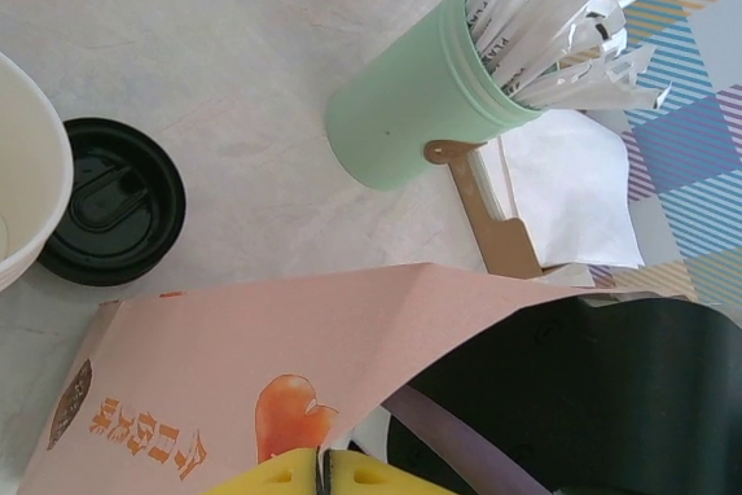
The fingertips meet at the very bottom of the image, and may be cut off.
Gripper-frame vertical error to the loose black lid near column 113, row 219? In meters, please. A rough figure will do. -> 0.02 m down
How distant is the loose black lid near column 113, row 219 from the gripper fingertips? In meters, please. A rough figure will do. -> 0.25 m
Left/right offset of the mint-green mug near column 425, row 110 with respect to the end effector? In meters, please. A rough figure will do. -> 0.08 m to the right
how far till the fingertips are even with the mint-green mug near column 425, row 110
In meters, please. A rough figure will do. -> 0.32 m
